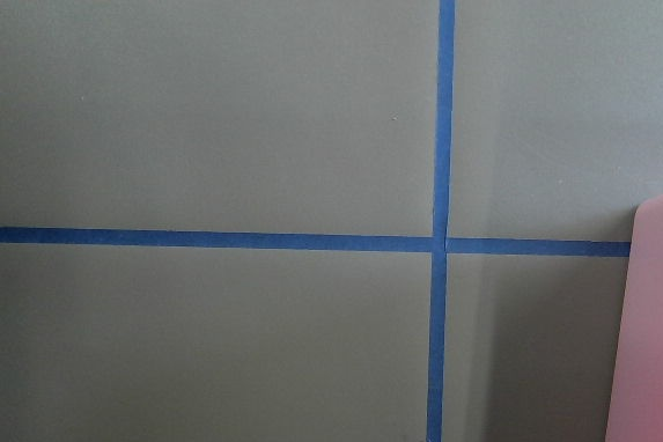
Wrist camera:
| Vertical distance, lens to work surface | 13.5 inches |
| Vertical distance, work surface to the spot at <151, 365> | 0.0 inches |
